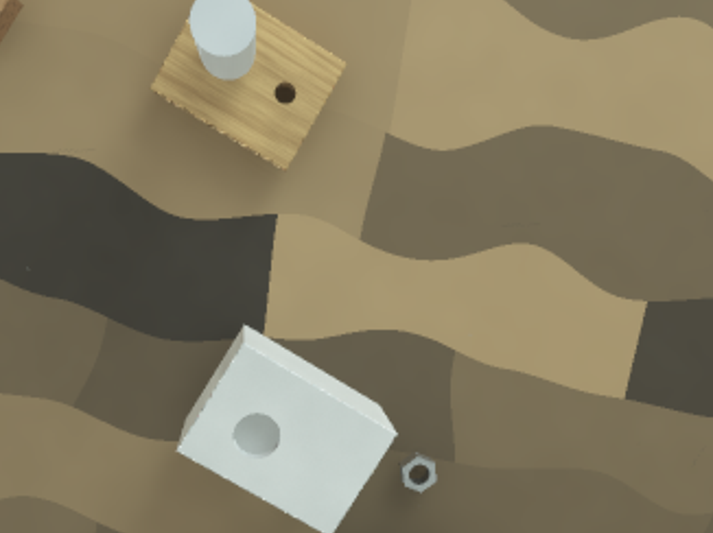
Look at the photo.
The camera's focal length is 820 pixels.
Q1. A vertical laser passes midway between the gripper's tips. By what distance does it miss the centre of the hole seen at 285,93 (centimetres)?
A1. 13.2

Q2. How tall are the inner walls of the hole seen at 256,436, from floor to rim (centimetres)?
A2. 0.6

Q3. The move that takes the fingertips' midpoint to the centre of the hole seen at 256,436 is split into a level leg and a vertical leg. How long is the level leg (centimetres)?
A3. 1.4

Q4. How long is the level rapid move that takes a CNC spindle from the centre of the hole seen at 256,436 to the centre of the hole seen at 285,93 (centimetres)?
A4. 14.6

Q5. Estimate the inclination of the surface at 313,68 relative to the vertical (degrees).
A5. 90

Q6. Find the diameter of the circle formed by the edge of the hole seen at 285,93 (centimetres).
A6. 0.9

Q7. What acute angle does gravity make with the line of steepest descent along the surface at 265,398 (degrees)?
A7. 90

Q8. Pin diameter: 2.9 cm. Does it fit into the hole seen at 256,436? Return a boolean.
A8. false

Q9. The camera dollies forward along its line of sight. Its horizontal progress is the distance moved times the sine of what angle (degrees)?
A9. 9

